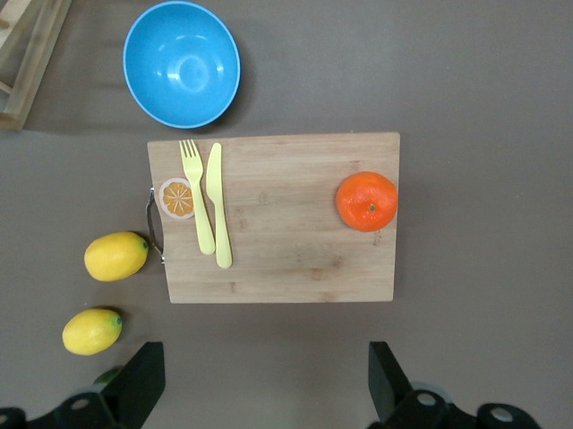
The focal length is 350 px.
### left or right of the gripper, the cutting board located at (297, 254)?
right

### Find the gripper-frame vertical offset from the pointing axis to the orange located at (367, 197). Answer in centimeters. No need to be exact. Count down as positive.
-7

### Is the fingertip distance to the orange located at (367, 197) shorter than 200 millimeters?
No

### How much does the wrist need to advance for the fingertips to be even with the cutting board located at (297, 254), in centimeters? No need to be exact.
32

